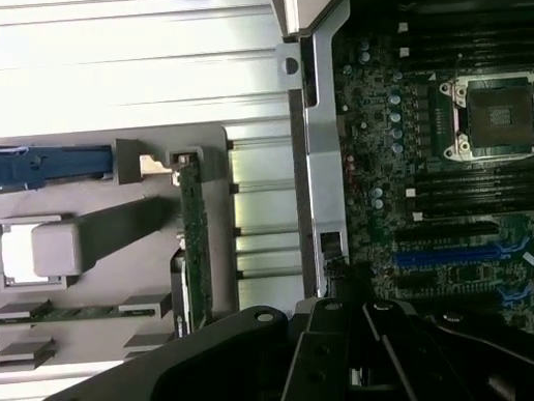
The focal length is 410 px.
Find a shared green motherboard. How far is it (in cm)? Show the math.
Position in the image: (488, 206)
Endpoints: (495, 13), (495, 313)
Size in pixels = 313 - 13 = 300 px
True size ~ 26.1 cm
Depth = focal length * true size / size in pixels = 410 * 26.1 / 300 = 35.7 cm
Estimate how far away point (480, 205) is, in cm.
35.2
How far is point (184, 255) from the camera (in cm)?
30.2
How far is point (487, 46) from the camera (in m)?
0.348
